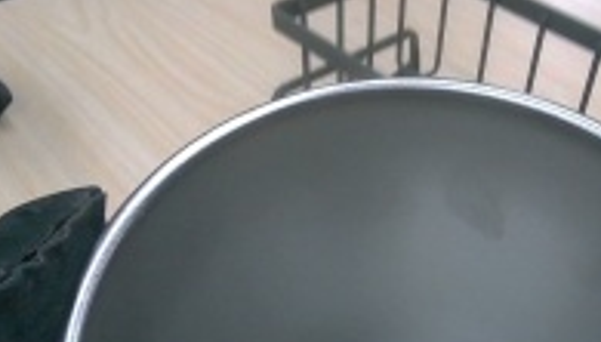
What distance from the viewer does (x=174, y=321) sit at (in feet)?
0.287

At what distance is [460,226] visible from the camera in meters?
0.098

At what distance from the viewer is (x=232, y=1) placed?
494mm

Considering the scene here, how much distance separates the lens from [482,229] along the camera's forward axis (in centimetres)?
9.8

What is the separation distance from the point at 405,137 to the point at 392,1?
41.9cm

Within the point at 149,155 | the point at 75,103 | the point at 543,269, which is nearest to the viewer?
the point at 543,269

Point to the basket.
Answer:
[556, 53]

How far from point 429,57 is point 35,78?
0.249m

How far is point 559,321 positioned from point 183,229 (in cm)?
5.4

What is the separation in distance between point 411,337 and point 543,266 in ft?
0.082

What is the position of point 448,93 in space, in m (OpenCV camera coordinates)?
(0.021, -0.011, 0.092)

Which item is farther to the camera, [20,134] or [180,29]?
[180,29]

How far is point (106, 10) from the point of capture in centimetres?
48.7

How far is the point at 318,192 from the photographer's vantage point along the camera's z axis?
0.097 m

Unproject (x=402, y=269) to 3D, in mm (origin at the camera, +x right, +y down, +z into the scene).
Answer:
(16, 15, 103)

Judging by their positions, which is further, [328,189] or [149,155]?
[149,155]

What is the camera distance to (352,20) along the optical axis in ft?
1.547

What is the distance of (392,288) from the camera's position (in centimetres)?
10.4
